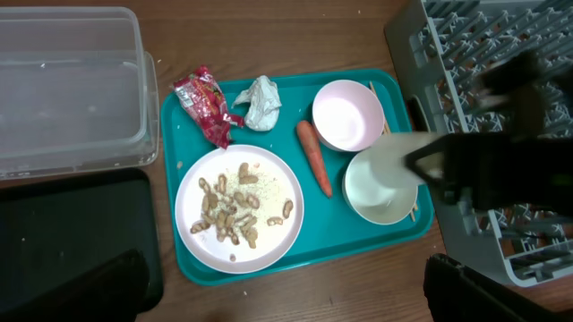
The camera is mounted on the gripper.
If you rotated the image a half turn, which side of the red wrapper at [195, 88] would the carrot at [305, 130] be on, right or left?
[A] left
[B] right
A
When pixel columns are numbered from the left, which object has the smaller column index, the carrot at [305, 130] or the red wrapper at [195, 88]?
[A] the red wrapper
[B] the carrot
A
